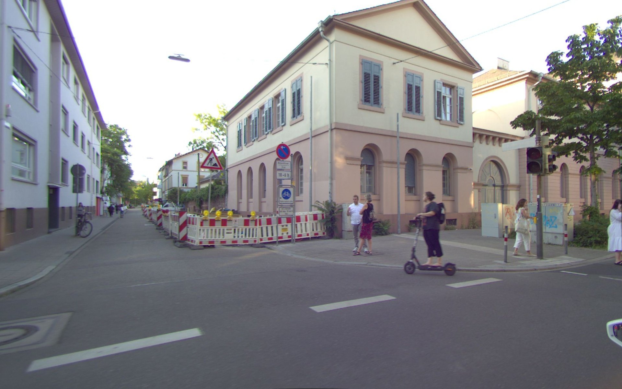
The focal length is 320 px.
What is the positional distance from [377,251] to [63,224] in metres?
20.1

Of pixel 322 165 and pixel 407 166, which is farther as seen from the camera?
pixel 407 166

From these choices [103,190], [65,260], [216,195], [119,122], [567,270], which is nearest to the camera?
[567,270]

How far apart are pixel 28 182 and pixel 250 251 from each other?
34.7ft

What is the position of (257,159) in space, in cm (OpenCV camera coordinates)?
(-372, -236, 2105)

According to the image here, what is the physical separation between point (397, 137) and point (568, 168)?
691 inches

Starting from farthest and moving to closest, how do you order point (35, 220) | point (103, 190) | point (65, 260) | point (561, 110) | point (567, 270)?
point (103, 190) > point (35, 220) > point (561, 110) > point (65, 260) > point (567, 270)

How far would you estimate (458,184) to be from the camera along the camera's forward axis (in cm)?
1732

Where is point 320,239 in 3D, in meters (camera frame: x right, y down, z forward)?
(0.26, 1.56, 12.12)

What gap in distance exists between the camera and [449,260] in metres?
6.99

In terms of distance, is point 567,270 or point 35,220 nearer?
point 567,270

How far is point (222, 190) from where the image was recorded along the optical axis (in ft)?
91.5

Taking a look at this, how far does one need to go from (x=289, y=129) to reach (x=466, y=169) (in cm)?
996

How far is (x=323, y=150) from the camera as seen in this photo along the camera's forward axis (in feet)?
45.7

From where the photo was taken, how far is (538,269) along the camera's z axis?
288 inches

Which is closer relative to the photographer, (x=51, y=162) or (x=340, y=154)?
(x=340, y=154)

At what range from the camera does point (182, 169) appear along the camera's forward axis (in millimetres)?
69051

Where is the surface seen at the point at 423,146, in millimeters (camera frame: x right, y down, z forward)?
(5480, -2410, 15899)

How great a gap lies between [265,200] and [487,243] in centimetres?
1249

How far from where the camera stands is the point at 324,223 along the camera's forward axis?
13380mm

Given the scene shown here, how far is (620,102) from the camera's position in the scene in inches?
466

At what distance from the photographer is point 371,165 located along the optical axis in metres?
14.9

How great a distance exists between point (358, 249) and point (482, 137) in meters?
13.9
